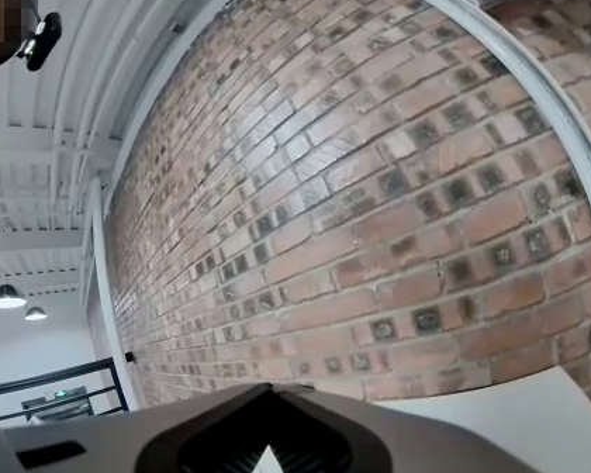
point (x=165, y=202) range from camera = 35 inches.
point (x=280, y=265) range from camera = 20 inches.
point (x=348, y=158) range from camera = 17 inches.
point (x=335, y=165) range from camera = 18 inches.
point (x=199, y=131) range from camera = 30 inches.
point (x=234, y=285) range from camera = 23 inches.
dist point (x=199, y=131) to point (x=280, y=265) = 25 inches.
point (x=458, y=287) camera range = 12 inches.
